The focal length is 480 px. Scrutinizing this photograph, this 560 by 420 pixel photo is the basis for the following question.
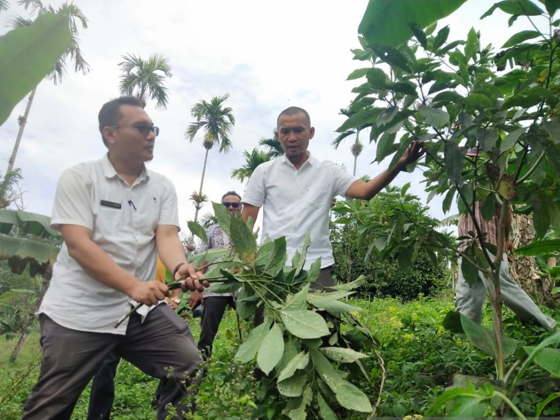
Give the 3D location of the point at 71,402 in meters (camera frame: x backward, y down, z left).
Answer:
(-1.92, 0.78, 0.84)

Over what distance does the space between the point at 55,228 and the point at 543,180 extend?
210 centimetres

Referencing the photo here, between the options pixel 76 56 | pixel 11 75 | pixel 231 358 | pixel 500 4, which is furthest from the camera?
pixel 76 56

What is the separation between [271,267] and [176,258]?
0.62m

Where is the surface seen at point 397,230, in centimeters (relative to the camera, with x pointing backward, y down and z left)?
(-235, 10, -57)

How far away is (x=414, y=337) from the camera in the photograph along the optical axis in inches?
145

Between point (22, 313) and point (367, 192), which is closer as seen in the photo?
point (367, 192)

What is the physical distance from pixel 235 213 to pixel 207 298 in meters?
2.25

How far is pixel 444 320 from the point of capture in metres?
2.18

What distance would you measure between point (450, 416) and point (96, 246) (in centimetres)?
144

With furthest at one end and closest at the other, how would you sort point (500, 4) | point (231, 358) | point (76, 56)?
point (76, 56)
point (231, 358)
point (500, 4)

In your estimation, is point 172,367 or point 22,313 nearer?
point 172,367

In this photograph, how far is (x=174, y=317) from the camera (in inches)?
88.1

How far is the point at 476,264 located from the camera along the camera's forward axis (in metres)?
2.11

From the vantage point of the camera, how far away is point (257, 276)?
178cm

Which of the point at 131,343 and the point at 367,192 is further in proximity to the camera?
the point at 367,192

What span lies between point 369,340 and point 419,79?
1.02 m

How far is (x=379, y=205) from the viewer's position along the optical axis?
2550mm

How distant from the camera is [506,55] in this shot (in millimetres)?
2054

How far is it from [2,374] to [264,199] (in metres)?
4.69

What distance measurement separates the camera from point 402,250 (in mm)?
2509

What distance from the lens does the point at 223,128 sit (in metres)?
22.5

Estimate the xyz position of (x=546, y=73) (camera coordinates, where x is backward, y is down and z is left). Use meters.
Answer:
(-2.01, -0.56, -1.10)
